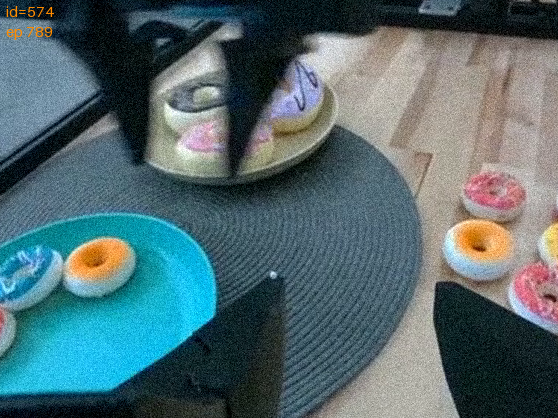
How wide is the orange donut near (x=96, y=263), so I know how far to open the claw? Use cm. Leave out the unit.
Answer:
4.6
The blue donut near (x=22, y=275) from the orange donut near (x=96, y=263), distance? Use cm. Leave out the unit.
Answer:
4.6
